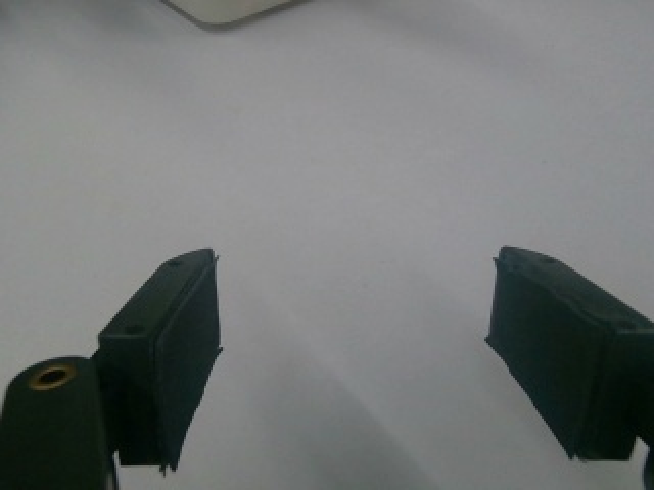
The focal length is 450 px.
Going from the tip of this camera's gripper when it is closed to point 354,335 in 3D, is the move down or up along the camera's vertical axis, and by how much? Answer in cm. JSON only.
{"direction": "down", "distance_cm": 2.6}

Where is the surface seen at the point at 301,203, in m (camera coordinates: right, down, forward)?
(-0.012, -0.019, 0.200)

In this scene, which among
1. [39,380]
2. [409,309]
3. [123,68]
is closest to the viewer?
[39,380]

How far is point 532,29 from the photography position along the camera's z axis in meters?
0.303

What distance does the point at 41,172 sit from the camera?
0.708 ft

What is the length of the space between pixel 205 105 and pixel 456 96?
142mm

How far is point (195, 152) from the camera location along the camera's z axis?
224 mm

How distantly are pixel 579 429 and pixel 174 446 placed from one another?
66 mm

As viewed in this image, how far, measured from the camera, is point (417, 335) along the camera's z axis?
0.158 meters

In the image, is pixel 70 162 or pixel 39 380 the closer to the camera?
pixel 39 380

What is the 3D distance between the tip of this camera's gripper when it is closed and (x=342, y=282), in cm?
6.1

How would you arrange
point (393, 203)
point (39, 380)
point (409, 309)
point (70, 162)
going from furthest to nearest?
point (70, 162) > point (393, 203) > point (409, 309) > point (39, 380)

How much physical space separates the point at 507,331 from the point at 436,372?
60 millimetres

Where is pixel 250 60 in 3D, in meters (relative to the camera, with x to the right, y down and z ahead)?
(-0.049, -0.118, 0.282)

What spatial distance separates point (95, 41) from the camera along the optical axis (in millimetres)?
300

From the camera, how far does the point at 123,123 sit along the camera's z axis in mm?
241

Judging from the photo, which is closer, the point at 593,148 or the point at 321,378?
the point at 321,378

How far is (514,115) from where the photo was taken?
0.787ft

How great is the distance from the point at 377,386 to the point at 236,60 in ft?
0.744

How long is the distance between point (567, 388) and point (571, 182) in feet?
0.517

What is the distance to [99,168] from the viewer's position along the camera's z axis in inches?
8.56

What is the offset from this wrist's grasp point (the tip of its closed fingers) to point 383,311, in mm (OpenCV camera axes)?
(14, 18, 52)

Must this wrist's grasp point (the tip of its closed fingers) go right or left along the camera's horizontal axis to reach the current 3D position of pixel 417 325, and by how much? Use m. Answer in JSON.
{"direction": "right", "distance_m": 0.026}

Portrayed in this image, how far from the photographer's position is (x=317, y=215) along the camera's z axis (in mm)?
195

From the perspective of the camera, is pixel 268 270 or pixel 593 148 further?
pixel 593 148

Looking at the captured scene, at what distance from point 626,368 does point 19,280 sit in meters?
0.200

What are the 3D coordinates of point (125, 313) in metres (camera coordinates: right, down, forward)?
(-0.033, 0.011, 0.072)
